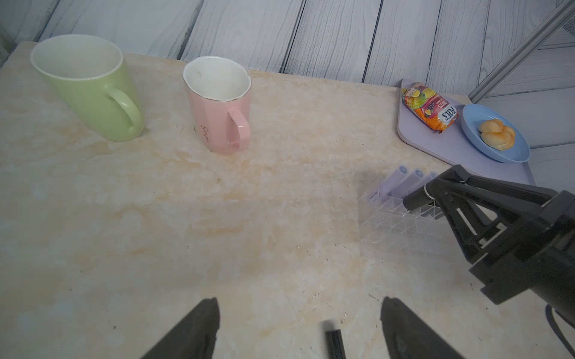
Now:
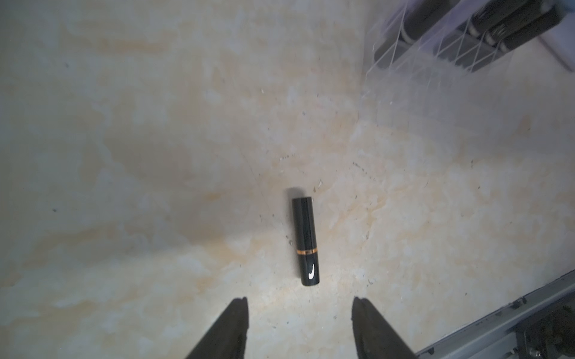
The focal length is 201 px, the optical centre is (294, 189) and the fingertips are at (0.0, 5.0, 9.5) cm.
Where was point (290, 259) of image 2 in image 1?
out of view
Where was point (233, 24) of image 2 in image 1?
[280, 208]
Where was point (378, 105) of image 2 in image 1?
[377, 246]
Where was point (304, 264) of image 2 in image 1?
out of view
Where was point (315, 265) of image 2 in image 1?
out of view
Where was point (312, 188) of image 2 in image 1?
[340, 320]
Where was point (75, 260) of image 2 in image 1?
out of view
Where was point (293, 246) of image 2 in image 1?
out of view
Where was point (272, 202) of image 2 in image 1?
[309, 335]
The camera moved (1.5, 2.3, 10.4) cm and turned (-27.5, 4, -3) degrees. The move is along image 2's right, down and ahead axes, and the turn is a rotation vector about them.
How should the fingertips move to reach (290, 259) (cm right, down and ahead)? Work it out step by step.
Match in image 1: out of view, so can't triangulate
Estimated depth ≈ 19.7 cm
Right of the camera ≈ -0.4 cm
Down from the camera ≈ 6.3 cm
Offset = (right, down, depth) − fingertips = (-0.4, 6.3, 19.7) − (0.0, 5.0, 9.5) = (-0.4, 1.3, 10.2) cm
Between the fingers? no
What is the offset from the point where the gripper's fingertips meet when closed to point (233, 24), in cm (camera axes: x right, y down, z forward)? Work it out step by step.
Match in image 1: (280, 208)
Lens distortion: small, but non-square pixels can throw off triangulation
Estimated depth ≈ 19.0 cm
Right of the camera ≈ -5.7 cm
Down from the camera ≈ -14.7 cm
Offset = (right, down, depth) − fingertips = (-5.7, -14.7, 19.0) − (0.0, 5.0, 9.5) = (-5.7, -19.7, 9.5) cm
Between the fingers? no
